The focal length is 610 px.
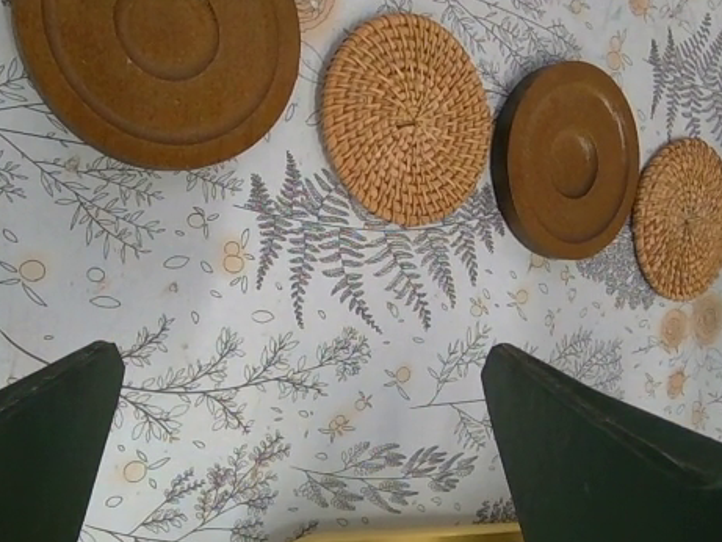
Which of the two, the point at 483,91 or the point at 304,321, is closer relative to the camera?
the point at 304,321

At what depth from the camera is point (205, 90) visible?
0.772ft

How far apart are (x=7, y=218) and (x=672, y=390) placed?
0.418m

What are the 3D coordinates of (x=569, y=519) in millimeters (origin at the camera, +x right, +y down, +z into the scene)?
(35, 42, 105)

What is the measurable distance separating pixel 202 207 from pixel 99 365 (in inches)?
4.92

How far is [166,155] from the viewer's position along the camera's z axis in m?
0.227

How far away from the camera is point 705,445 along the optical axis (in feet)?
0.293

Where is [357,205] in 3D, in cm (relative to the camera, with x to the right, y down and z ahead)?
(-0.2, -3.0, 28.6)

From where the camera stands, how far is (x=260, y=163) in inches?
10.20

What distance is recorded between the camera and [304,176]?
0.270m

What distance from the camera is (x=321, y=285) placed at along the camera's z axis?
0.914 ft

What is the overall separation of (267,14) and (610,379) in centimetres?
29.8

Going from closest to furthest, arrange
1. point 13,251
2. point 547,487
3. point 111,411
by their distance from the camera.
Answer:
point 547,487
point 111,411
point 13,251

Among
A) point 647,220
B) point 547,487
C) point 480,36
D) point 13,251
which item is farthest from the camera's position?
point 647,220

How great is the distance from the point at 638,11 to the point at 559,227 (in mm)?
153

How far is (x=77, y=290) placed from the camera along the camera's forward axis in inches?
8.74

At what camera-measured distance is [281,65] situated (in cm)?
25.0

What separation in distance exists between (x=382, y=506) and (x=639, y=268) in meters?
0.227

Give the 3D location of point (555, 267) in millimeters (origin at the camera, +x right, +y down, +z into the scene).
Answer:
(111, -2, 360)

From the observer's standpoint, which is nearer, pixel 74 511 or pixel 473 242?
pixel 74 511

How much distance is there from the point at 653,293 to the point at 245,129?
0.300 metres

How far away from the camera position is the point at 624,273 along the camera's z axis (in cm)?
39.4

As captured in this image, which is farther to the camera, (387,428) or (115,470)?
(387,428)
